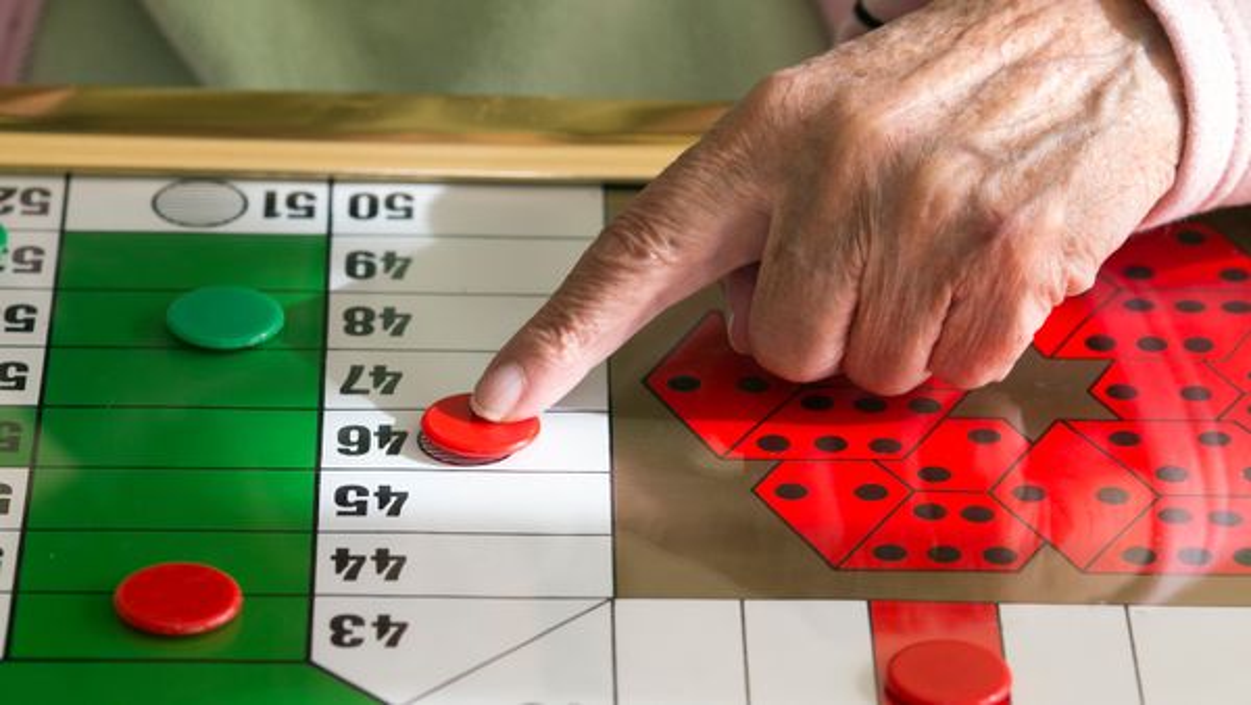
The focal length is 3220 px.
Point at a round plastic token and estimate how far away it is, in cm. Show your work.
Pixel: (178, 599)
Edge pixels: (113, 601), (242, 597)
Apparent size = sqrt((242 - 113)^2 + (601 - 597)^2) = 129 px
Actual size: about 2.2 cm
Distance from the camera = focal length * actual size / apparent size = 3220 * 2.2 / 129 = 54.9 cm
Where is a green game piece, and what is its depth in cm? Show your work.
Pixel: (224, 318)
Edge pixels: (165, 318), (284, 318)
Apparent size = 284 - 165 = 119 px
Actual size: about 2.2 cm
Distance from the camera = focal length * actual size / apparent size = 3220 * 2.2 / 119 = 59.5 cm
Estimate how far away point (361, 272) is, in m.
0.617
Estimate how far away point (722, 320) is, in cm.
61.9
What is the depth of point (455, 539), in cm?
56.2
